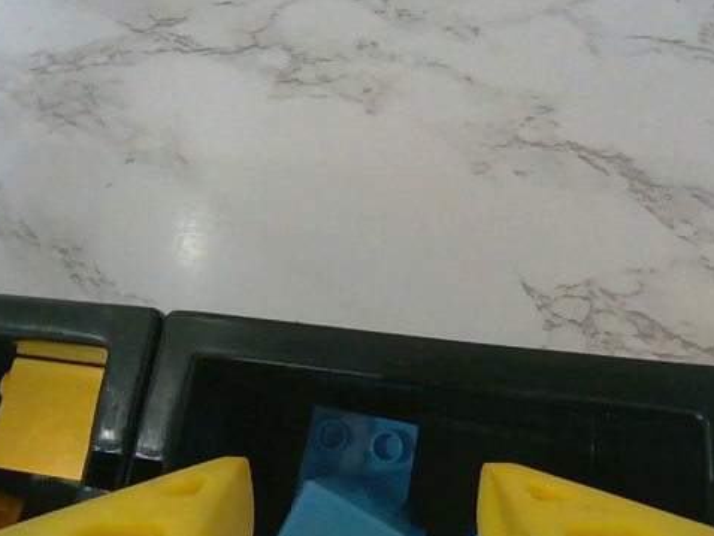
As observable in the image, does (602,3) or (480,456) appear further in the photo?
(602,3)

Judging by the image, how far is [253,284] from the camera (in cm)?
21.3

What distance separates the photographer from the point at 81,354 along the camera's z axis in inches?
5.51

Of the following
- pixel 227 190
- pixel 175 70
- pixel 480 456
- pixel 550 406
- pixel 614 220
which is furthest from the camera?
pixel 175 70

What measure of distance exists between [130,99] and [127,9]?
4.8 cm

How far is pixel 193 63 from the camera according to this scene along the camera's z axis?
0.248 metres

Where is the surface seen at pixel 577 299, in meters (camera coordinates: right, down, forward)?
(0.074, 0.011, 0.196)

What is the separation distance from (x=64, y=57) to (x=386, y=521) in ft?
0.781

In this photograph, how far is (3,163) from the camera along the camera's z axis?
0.803 ft

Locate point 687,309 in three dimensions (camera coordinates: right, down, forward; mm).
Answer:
(108, 14, 190)

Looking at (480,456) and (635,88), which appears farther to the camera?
(635,88)

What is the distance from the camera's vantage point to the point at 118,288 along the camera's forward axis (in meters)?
0.220

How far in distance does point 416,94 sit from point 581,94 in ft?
0.205

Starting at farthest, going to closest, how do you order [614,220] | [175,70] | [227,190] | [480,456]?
1. [175,70]
2. [227,190]
3. [614,220]
4. [480,456]

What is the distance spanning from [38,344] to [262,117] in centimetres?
13.0

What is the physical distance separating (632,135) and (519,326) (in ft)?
0.274

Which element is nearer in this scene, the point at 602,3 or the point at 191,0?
the point at 602,3

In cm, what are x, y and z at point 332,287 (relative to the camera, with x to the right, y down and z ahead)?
(-0.9, 0.7, 20.9)

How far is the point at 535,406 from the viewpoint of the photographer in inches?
4.72

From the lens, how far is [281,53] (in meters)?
0.243

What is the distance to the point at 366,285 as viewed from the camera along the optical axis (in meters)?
0.207

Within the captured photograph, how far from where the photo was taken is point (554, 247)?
20.3cm

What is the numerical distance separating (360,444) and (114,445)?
6.9 centimetres
